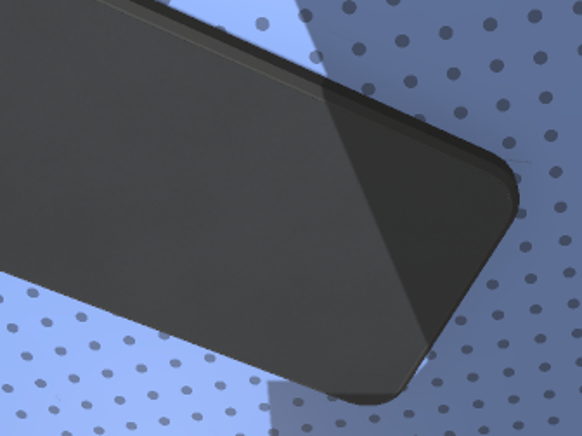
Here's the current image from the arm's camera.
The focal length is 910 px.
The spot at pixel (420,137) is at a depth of 6.7 inches.
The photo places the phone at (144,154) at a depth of 7.1 inches.
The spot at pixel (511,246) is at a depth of 7.5 inches.
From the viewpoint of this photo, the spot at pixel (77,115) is 6.9 inches away.
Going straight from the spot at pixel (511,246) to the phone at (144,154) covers 3.1 inches.
